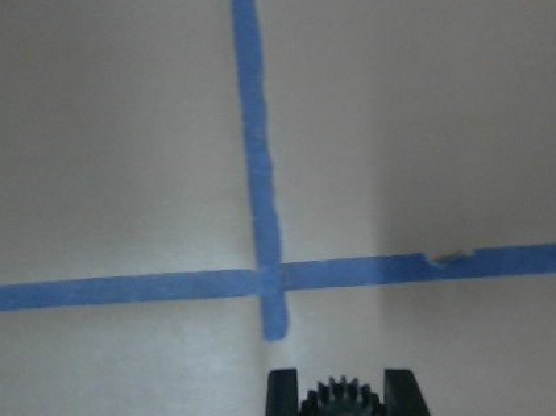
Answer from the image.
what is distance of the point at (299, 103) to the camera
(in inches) Roughly 8.5 in from the viewpoint.
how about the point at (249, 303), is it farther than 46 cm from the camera Nope.
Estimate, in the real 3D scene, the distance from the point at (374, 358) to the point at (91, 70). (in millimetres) Around 148 mm.
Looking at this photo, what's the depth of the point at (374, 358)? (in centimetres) Looks like 21.8 cm.
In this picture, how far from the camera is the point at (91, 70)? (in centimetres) Its depth is about 23.0 cm.
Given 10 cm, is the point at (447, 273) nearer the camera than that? Nope.
